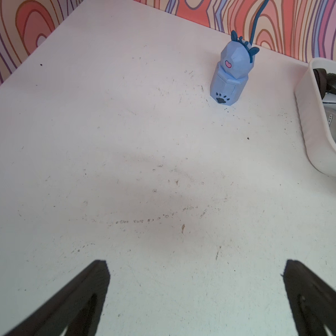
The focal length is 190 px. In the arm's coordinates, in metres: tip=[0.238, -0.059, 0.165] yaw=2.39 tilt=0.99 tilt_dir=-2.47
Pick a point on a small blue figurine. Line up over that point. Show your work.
Small blue figurine: at (230, 78)
Spot straight below the gripper: (167, 275)
Offset right in the image ≈ 0.087 m
Offset up in the image ≈ 0.281 m
Image right, in the arm's axes = (cos(yaw), sin(yaw)) = (cos(2.39), sin(2.39)) = (-0.731, 0.683)
Image up, in the arm's axes = (-sin(yaw), cos(yaw)) = (-0.683, -0.731)
Move = offset right · image right + offset up · image up = 0.087 · (-0.731, 0.683) + 0.281 · (-0.683, -0.731) = (-0.256, -0.146) m
New position = tip + move = (0.238, -0.059) + (-0.256, -0.146) = (-0.018, -0.205) m
Length of the move = √((-0.256)² + (-0.146)²) = 0.295 m
Lined up before moving (within 0.02 m)? 0.295 ≥ 0.02, so no
